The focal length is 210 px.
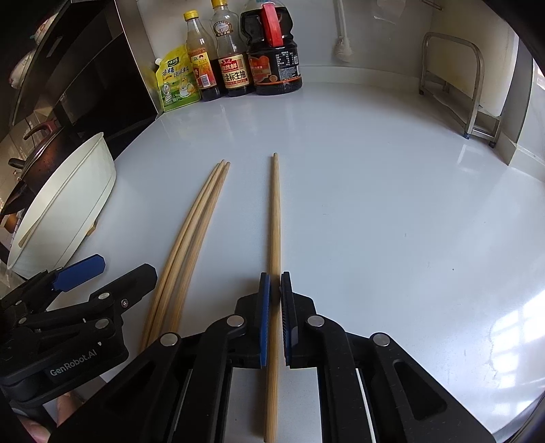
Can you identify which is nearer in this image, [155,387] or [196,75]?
[155,387]

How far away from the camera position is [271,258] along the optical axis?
14.1 cm

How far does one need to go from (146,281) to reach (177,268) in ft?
0.11

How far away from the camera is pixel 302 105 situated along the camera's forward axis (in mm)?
293

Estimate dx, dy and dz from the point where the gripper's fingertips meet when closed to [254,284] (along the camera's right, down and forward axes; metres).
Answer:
(-0.014, -0.003, 0.005)

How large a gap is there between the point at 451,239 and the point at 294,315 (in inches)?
5.65

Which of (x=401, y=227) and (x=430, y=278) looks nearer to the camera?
(x=430, y=278)

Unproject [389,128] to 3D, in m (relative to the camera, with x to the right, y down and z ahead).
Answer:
(0.153, -0.137, 0.222)

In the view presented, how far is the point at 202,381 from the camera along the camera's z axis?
0.154 ft

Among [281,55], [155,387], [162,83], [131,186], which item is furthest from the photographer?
[162,83]

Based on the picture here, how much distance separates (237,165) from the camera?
0.706 ft

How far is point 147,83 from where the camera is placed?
0.36 metres

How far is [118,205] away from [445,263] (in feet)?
1.18

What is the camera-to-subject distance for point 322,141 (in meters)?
0.22

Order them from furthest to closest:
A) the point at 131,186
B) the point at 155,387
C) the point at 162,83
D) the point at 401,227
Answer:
the point at 162,83, the point at 131,186, the point at 401,227, the point at 155,387

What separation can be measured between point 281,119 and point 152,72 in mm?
442

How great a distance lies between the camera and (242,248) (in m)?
0.15

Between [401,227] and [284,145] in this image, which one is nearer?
[401,227]

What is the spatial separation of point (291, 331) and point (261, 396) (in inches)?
2.37

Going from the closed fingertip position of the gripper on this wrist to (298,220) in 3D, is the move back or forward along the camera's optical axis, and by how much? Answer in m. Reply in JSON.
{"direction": "forward", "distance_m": 0.029}

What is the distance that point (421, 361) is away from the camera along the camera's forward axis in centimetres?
8.3

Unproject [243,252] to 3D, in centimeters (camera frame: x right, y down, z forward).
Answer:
(-2.2, 1.4, 15.0)

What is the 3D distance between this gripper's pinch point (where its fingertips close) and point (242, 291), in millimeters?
22

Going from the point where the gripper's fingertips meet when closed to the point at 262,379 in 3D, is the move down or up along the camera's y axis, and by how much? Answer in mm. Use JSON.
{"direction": "down", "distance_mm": 47}

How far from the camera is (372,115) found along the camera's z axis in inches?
9.80

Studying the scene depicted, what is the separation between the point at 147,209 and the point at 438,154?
1.142 ft

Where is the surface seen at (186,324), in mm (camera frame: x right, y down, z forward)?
(-59, 62, 123)
